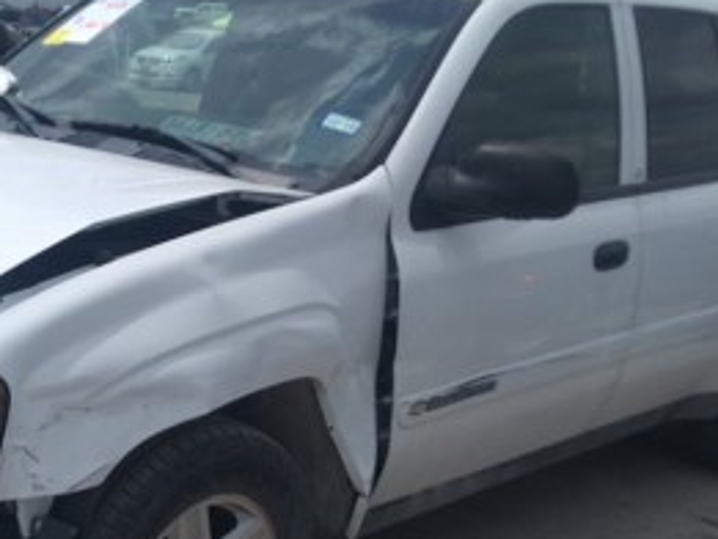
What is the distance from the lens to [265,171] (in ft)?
11.2

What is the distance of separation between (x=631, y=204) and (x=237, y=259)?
178 centimetres

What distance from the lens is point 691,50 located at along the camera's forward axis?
15.7ft

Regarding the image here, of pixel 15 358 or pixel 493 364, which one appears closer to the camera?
pixel 15 358

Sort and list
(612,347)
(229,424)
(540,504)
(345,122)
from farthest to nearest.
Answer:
(540,504) → (612,347) → (345,122) → (229,424)

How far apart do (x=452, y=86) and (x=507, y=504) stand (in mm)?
1987

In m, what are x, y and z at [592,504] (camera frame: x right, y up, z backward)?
(0.88, -0.89, -5.20)

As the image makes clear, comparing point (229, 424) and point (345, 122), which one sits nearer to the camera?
point (229, 424)

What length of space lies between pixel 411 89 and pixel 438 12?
0.33 m

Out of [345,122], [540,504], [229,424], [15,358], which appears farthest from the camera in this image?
[540,504]

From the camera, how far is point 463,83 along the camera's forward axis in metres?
3.64

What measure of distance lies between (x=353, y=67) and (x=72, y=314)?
1390mm

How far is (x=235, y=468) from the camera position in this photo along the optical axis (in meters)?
2.93

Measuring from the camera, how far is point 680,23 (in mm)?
4751

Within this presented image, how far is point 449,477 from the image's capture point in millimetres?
3887

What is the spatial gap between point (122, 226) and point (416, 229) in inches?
35.0

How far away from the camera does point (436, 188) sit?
3.47 meters

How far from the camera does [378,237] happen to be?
334 cm

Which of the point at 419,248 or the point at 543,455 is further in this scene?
the point at 543,455

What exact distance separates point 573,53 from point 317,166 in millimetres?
1113

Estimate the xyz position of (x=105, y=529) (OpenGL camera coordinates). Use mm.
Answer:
(-503, -519, -2634)

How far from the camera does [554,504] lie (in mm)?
5132

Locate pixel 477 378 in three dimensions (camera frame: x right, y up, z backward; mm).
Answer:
(317, -298, -3729)
